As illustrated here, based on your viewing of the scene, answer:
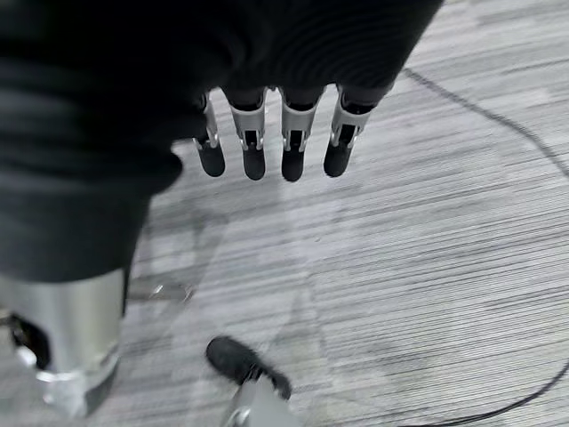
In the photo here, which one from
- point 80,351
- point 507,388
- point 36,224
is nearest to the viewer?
point 36,224

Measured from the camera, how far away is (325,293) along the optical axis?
1.826 ft

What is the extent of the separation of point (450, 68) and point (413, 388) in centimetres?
68.0

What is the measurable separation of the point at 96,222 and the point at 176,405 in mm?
591

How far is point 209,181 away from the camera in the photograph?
63.5cm

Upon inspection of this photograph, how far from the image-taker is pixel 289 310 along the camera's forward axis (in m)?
0.55

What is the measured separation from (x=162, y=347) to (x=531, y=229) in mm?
774

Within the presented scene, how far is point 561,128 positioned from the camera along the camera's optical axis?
0.60 m

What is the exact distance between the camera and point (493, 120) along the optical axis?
1.976ft

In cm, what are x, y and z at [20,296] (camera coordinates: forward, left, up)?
(8.2, 7.4, -2.0)

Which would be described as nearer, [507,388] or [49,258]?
[49,258]

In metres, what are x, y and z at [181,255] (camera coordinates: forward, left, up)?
(0.594, 0.189, -0.061)

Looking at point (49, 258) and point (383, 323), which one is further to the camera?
point (383, 323)

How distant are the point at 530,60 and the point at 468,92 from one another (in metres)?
0.17

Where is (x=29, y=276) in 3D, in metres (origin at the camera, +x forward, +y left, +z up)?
(0.075, 0.065, -0.013)

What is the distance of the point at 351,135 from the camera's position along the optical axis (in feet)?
0.52

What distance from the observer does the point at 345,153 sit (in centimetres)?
16.6

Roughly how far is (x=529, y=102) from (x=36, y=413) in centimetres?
121.5

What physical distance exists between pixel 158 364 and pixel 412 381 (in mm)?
483

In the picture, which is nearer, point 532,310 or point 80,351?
point 80,351

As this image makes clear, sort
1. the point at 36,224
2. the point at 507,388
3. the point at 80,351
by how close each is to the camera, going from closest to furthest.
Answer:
1. the point at 36,224
2. the point at 80,351
3. the point at 507,388

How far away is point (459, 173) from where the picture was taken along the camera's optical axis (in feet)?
1.93

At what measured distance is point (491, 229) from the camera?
0.57 m
